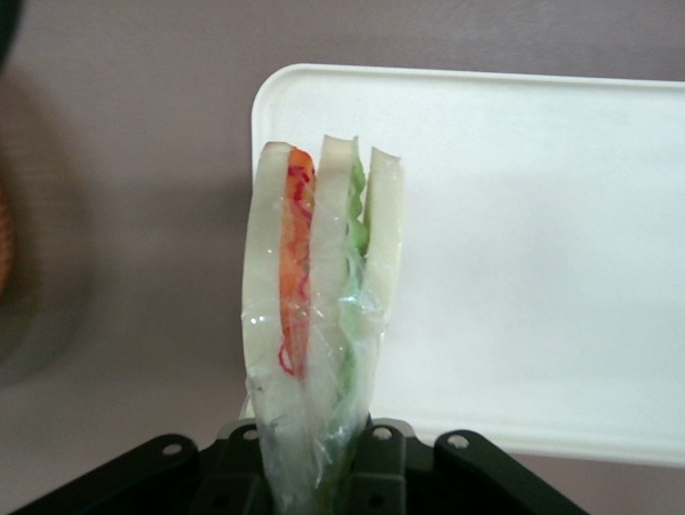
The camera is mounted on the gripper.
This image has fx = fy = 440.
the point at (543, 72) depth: 26.8cm
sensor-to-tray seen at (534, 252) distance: 30.0cm
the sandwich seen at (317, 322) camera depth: 13.1cm
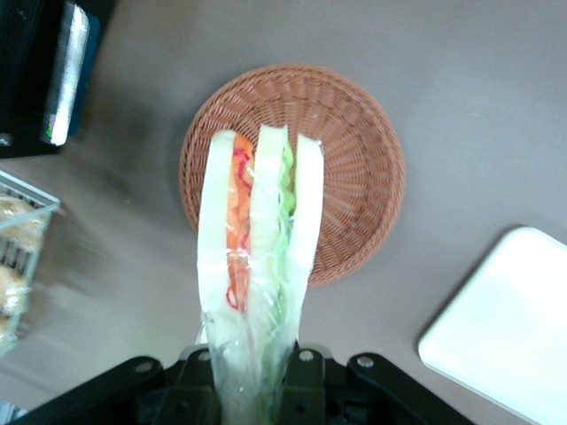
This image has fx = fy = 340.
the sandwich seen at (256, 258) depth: 12.1cm
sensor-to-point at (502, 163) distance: 46.7cm
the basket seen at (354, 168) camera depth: 47.5cm
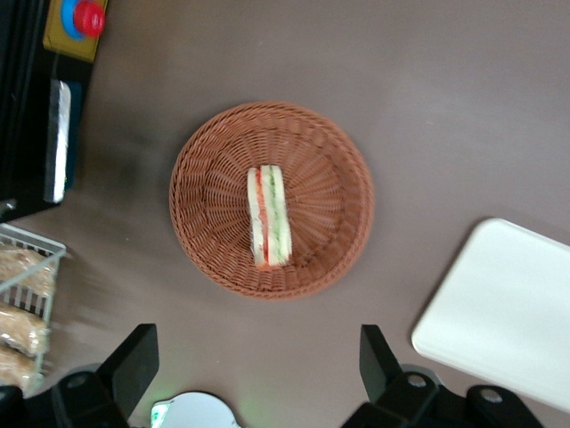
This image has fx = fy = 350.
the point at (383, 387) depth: 11.4cm
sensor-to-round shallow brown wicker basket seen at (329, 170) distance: 51.6cm
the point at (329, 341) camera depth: 61.5cm
